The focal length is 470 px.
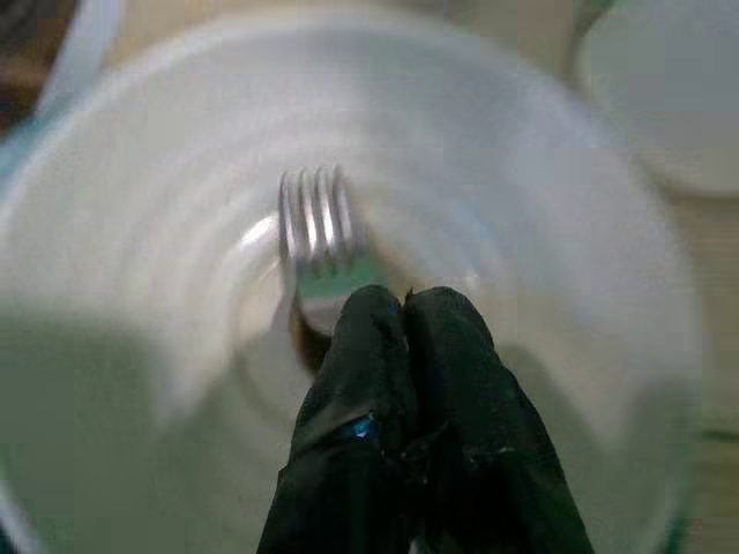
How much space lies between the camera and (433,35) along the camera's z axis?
0.414ft

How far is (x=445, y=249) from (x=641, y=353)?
0.06 meters

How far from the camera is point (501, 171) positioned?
0.14 metres

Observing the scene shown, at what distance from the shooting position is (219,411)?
0.413 ft

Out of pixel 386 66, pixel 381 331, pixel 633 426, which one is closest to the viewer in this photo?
pixel 381 331

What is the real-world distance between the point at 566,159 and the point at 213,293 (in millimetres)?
107

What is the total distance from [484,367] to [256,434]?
0.08 m

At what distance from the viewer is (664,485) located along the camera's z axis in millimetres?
93

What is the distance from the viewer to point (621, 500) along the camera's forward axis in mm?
96

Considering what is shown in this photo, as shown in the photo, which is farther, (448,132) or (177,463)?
(448,132)

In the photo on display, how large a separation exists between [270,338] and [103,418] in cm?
4.8

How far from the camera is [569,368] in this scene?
120 mm

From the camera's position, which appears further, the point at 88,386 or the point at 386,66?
the point at 386,66

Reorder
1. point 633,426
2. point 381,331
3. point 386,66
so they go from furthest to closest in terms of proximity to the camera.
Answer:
point 386,66
point 633,426
point 381,331

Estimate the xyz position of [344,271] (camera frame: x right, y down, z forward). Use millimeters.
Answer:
(-8, 0, 142)

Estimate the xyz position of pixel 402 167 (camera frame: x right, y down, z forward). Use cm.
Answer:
(1.0, -3.3, 14.7)

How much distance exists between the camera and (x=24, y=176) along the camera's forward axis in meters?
0.10

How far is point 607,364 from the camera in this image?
11.2 cm

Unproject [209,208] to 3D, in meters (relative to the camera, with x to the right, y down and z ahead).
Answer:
(-0.047, -0.019, 0.137)

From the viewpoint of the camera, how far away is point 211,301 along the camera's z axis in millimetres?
137

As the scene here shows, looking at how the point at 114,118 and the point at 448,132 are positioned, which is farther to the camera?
the point at 448,132

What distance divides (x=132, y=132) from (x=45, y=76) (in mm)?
107

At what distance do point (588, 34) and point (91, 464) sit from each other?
236 millimetres
